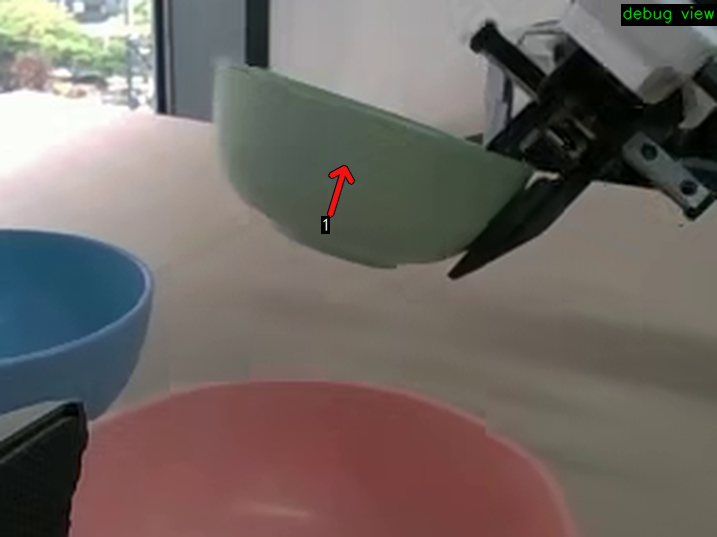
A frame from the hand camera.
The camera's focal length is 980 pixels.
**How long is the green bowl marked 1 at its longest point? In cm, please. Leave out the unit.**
11.5

